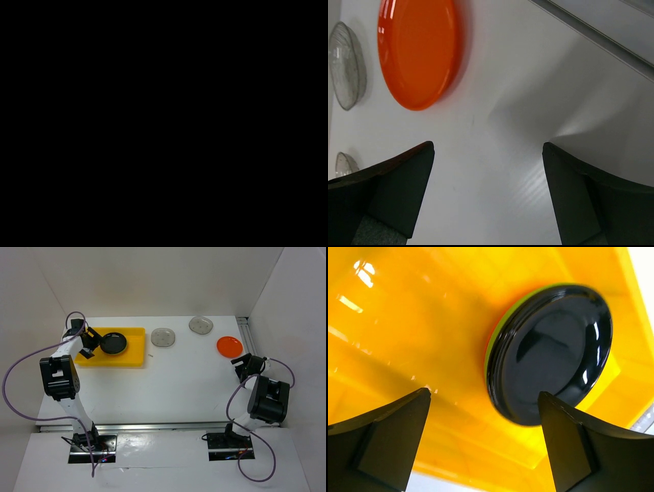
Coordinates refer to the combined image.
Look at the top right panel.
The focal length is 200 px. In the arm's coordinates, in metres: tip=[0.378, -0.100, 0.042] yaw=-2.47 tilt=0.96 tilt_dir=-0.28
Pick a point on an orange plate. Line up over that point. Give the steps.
Orange plate: at (417, 51)
Spot straight below the gripper: (509, 140)
Error right in the picture ≈ -0.123 m
Error up in the picture ≈ 0.086 m
Picture right, in the arm's axes = (cos(yaw), sin(yaw)) = (cos(-2.47), sin(-2.47)) = (-0.783, -0.622)
Picture up, in the arm's axes = (-sin(yaw), cos(yaw)) = (0.622, -0.783)
Move = error right * picture right + error up * picture up = -0.123 * (-0.783, -0.622) + 0.086 * (0.622, -0.783) = (0.150, 0.009) m
Goal = tip + move = (0.378, -0.100) + (0.150, 0.009) = (0.528, -0.091) m
Length of the move = sqrt(0.150^2 + 0.009^2) = 0.150 m
Lined up before the move (within 0.02 m)? 0.150 >= 0.02, so no
